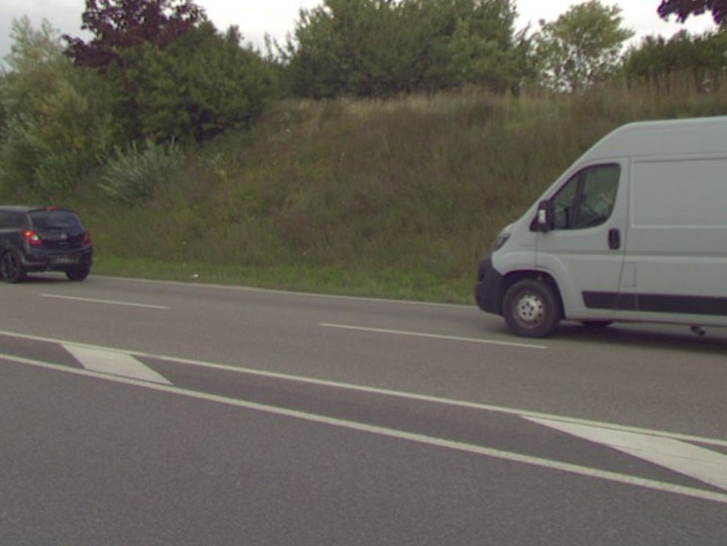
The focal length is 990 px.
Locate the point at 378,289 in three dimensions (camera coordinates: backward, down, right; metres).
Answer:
(-20.03, 0.30, 0.28)

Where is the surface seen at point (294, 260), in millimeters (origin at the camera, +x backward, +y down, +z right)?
(-22272, -275, -1577)

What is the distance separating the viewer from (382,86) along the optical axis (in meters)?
33.7

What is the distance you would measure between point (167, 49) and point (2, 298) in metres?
17.7

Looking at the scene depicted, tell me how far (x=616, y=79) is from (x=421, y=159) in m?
7.49

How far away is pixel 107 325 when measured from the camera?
12046mm

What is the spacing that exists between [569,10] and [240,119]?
1090cm

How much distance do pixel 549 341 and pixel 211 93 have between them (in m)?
20.3

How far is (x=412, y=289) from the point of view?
64.6 ft

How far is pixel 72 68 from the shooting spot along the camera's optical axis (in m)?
31.3

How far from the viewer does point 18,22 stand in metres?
32.7

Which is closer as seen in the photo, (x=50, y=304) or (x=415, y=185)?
(x=50, y=304)

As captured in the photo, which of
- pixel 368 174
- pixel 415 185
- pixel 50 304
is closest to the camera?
pixel 50 304

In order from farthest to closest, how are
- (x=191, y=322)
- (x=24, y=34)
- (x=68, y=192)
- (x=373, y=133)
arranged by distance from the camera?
(x=24, y=34) > (x=68, y=192) > (x=373, y=133) > (x=191, y=322)

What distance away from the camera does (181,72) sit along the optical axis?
29795 millimetres

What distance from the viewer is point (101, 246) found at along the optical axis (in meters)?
18.8

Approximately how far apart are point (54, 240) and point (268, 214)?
7433mm

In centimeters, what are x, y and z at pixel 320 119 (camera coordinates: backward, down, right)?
(-2946, -448, -130)

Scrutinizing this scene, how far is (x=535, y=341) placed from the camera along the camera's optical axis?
37.3 ft

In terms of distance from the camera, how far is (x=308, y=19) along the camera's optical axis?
35.4m

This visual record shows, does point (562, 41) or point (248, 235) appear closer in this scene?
point (248, 235)

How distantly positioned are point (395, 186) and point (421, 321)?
1080 centimetres

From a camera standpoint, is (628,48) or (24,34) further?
(24,34)
